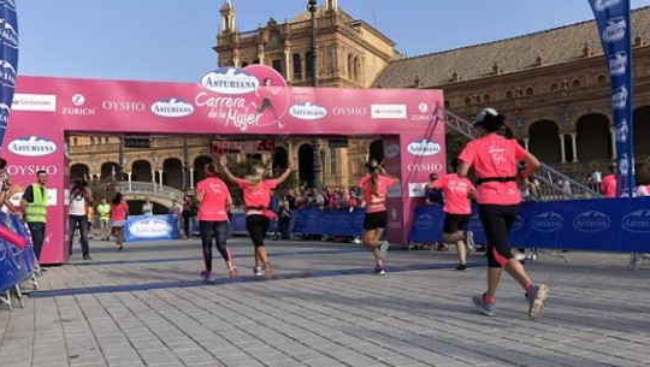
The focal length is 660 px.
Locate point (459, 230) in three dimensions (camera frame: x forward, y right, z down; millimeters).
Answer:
(10658, 2187, 765)

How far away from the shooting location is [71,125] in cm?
1493

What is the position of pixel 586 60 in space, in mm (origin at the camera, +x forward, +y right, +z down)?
(62690, 25141, -11791)

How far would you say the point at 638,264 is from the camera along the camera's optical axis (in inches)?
420

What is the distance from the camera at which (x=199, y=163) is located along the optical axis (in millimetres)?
77730

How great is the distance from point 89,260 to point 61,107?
3888mm

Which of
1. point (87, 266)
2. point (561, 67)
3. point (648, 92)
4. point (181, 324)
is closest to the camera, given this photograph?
point (181, 324)

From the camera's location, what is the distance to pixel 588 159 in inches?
2243

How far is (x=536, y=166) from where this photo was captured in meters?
6.23

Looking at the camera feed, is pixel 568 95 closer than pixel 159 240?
No

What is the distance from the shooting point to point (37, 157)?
1459cm

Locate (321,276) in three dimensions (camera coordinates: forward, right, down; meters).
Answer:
(10.50, -0.05, 1.49)

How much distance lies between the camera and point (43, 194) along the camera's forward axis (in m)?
12.0

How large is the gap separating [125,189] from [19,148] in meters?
48.5

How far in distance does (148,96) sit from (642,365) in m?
13.2

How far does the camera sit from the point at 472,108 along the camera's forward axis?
205ft

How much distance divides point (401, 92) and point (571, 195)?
5364 millimetres

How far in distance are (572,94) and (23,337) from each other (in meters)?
54.2

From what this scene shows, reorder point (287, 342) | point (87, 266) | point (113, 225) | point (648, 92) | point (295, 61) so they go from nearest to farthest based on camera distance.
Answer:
1. point (287, 342)
2. point (87, 266)
3. point (113, 225)
4. point (648, 92)
5. point (295, 61)

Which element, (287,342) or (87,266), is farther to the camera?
(87,266)

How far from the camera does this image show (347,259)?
13955 mm

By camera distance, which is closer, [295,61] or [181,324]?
[181,324]

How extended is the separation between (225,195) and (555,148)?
5352cm
